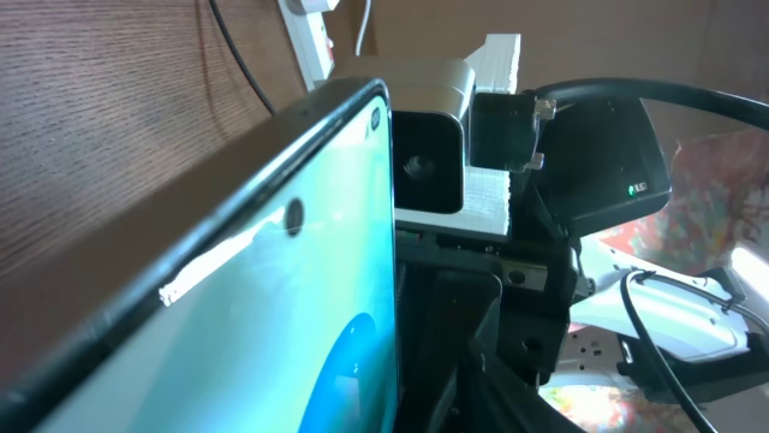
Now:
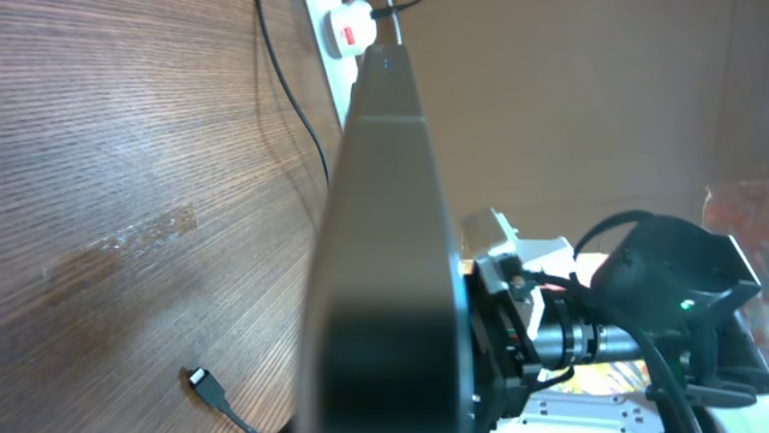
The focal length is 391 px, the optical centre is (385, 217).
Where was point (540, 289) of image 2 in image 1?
hidden
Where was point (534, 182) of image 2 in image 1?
hidden
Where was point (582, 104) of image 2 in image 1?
[562, 54]
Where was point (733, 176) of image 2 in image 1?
[703, 129]
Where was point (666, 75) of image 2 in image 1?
[649, 23]
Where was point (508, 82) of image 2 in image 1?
[486, 29]
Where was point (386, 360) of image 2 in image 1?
on the gripper
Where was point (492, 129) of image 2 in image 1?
hidden
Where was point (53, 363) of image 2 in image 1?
out of view
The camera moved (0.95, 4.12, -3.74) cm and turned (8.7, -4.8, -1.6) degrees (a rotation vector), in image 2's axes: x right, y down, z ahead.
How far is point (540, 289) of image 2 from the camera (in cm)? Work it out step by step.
Same point in image 1: hidden, so can't triangulate
Depth by eye ≈ 27.1 cm
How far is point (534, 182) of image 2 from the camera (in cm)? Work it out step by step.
Same point in image 1: hidden, so can't triangulate
Depth by eye ≈ 89.1 cm
